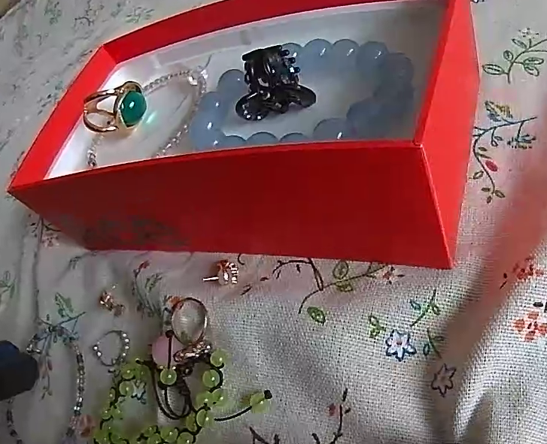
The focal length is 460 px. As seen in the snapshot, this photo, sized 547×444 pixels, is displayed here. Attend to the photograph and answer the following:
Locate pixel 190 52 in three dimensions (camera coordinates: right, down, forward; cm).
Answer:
(-4.0, -8.0, 20.4)

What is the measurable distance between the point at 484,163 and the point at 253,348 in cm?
10.4

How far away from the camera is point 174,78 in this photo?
0.672 ft

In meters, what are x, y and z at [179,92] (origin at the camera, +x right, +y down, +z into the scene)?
(-0.042, -0.058, 0.196)

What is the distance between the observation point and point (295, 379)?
0.439 feet

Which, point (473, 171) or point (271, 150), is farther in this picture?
point (473, 171)

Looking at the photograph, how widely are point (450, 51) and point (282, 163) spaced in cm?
5.5

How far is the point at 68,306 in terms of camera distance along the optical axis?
0.670ft

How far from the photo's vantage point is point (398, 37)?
14.4 cm

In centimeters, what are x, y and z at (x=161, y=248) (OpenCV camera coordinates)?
(-4.7, 0.9, 19.2)

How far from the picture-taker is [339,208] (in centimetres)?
12.4

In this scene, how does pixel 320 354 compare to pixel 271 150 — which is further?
pixel 320 354

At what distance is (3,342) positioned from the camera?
207 mm

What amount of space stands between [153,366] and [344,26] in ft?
0.457

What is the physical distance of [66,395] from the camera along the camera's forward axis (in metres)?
0.180

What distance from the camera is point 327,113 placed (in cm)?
14.1

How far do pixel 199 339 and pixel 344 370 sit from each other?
51 millimetres

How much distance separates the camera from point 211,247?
176 mm

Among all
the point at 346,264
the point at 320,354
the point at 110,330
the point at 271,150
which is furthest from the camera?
the point at 110,330

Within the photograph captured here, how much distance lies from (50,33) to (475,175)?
56.9 centimetres

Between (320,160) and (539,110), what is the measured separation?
10.9cm

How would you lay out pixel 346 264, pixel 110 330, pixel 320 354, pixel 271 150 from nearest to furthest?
pixel 271 150 → pixel 320 354 → pixel 346 264 → pixel 110 330

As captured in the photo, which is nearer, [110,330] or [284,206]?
[284,206]
